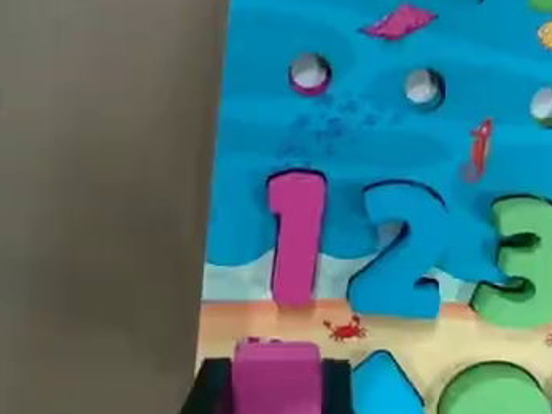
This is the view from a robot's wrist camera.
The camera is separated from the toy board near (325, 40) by 6.6in.
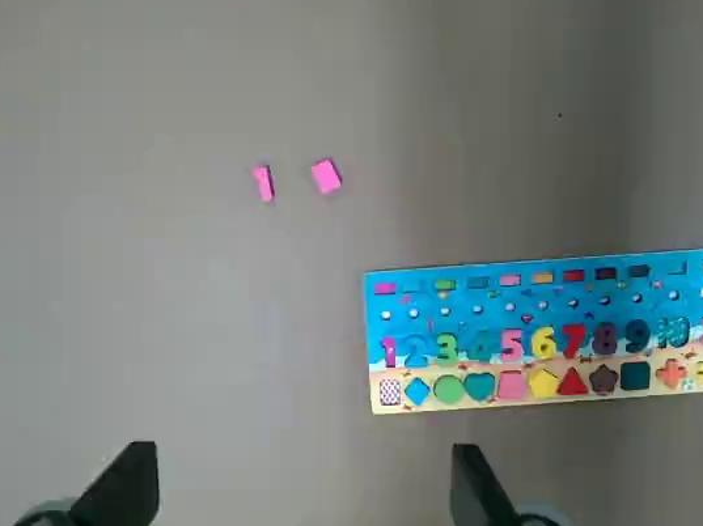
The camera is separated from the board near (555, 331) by 24.1in.
